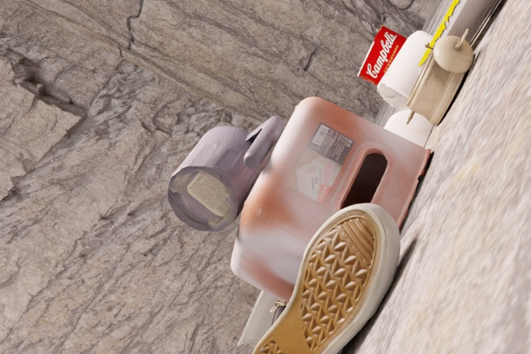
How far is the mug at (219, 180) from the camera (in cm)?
73.6
